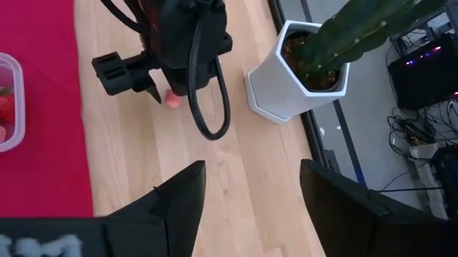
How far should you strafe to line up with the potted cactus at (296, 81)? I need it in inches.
Just about 3.3in to the right.

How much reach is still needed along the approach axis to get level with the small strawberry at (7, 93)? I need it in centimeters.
Around 18.4cm to go.

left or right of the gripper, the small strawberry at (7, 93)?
Hmm, left.

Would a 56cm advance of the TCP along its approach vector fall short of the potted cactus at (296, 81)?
No

